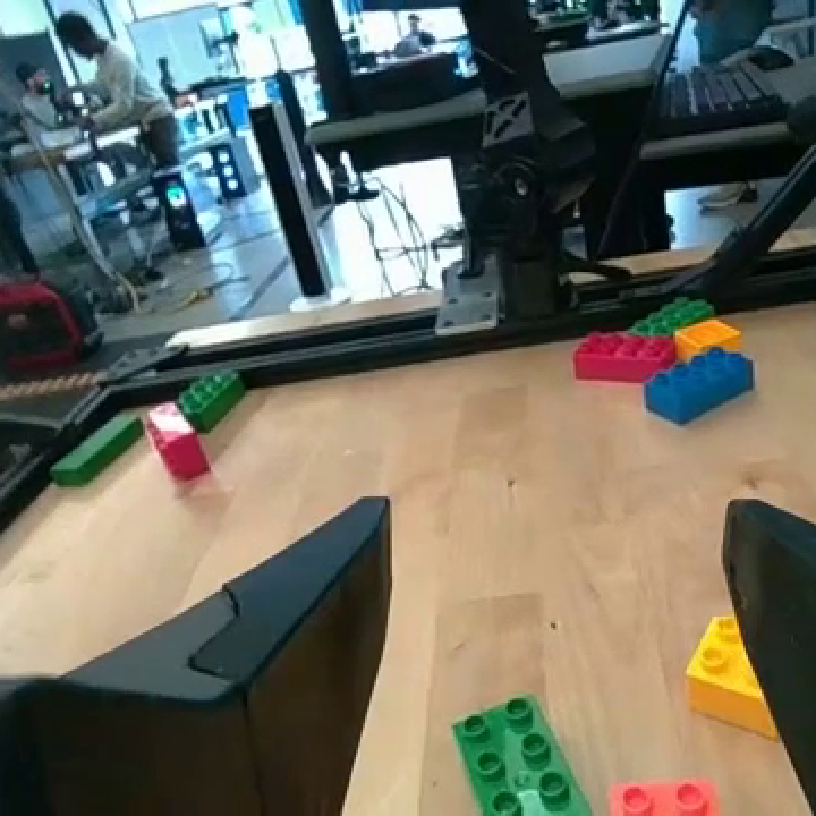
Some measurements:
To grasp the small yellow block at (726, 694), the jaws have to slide right.
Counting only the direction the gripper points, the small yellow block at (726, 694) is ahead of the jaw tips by 11.1 cm.
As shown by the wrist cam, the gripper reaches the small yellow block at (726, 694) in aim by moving down.
